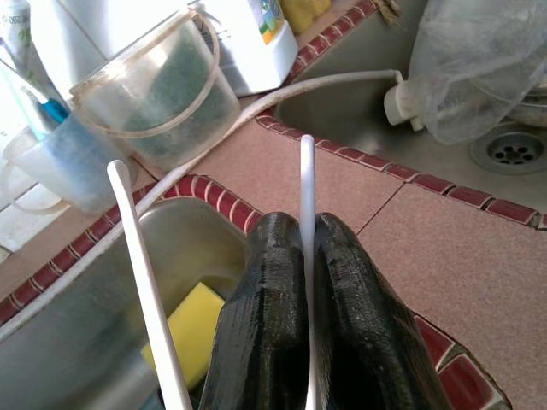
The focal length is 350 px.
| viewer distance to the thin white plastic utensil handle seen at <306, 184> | 10.6 centimetres |
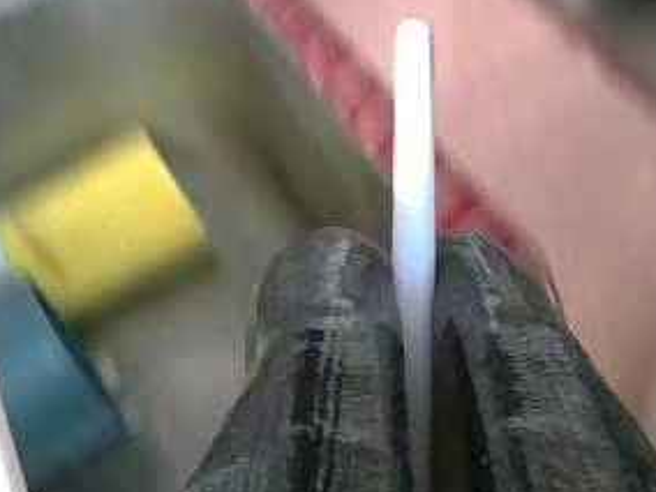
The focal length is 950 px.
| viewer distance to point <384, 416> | 6.7 centimetres |
